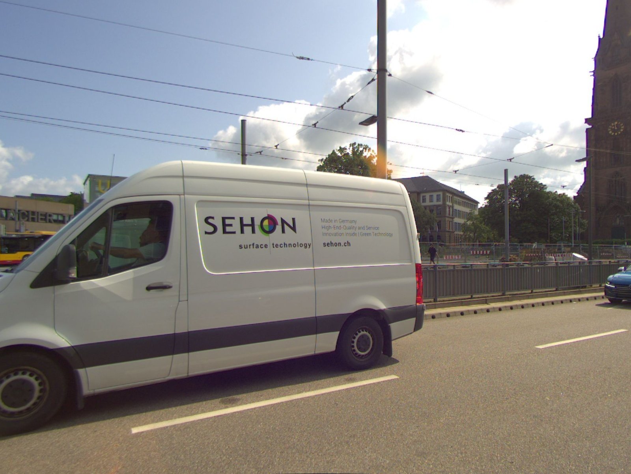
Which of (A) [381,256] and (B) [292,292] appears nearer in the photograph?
(B) [292,292]

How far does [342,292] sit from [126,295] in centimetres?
253

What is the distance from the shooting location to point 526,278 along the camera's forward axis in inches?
478

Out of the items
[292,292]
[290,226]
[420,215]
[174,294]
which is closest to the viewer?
[174,294]

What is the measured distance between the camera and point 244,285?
173 inches

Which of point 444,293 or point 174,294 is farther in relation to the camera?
point 444,293

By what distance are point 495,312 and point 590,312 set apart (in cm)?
239

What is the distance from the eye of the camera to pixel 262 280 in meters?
4.50

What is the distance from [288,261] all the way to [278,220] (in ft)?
1.73

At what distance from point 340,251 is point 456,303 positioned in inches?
91.2

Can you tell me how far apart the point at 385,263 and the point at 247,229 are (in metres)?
2.02

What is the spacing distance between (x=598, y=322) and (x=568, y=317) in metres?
0.72

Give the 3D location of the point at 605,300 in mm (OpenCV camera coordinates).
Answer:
(9055, 1900, 11905)

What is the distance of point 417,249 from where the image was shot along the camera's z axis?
5736 millimetres

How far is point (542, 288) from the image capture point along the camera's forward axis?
12631 mm

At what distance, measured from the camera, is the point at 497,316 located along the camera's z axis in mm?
9285

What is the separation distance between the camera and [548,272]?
42.2 feet

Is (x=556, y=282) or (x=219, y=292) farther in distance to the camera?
(x=556, y=282)

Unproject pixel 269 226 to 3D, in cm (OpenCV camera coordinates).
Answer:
(-55, -12, 461)

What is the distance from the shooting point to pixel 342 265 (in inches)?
199

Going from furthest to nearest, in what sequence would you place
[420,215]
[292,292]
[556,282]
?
[556,282], [420,215], [292,292]

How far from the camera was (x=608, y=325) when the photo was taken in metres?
7.98

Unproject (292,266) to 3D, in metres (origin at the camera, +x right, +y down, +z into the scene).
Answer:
(-0.28, 0.35, 4.70)
